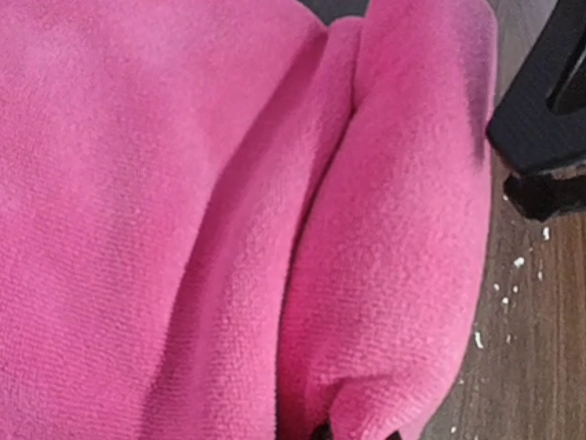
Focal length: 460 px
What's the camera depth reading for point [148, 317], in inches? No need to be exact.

around 4 in

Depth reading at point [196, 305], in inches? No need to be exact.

around 4 in

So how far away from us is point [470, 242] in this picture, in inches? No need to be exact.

around 4 in

